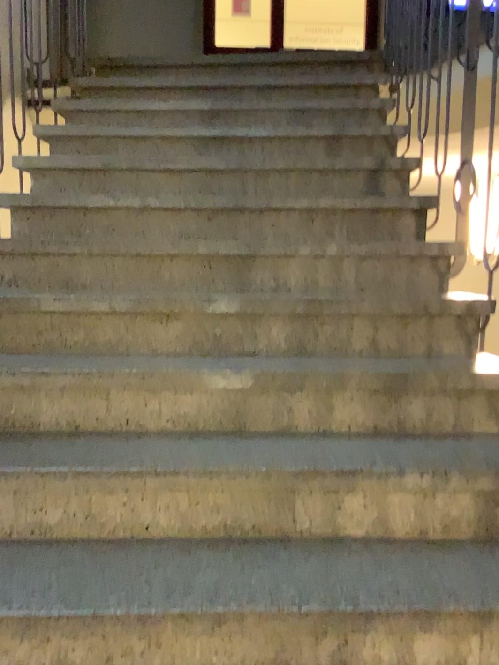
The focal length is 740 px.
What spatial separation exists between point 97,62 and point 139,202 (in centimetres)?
183

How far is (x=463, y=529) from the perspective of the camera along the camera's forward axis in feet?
5.41

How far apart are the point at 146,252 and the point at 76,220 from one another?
30 centimetres

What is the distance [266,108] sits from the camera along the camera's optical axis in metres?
3.61

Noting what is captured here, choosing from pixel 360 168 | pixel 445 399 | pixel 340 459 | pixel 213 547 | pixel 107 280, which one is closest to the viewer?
pixel 213 547

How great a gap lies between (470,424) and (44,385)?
1.08 metres

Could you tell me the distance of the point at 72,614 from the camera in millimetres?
1316

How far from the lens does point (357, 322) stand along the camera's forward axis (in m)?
2.18

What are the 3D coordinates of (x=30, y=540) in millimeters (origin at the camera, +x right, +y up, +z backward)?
(-478, -454, -1590)

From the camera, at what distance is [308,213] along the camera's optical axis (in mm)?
2614

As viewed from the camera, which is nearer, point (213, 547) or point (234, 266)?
point (213, 547)

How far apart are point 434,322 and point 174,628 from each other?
123cm

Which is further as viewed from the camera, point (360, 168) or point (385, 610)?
point (360, 168)

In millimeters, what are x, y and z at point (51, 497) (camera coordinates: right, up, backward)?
(-432, -362, -1595)

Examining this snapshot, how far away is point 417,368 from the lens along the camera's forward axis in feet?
6.42

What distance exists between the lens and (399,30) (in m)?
3.38

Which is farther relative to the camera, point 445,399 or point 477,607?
point 445,399

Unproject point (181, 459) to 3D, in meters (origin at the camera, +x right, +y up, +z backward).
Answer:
(-0.16, -0.29, -1.70)

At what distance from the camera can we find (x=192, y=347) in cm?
211

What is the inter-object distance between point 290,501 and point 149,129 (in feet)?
7.37

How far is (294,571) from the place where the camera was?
144cm

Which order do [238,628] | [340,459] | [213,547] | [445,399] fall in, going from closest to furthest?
[238,628] < [213,547] < [340,459] < [445,399]

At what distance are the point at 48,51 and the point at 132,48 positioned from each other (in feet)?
4.21
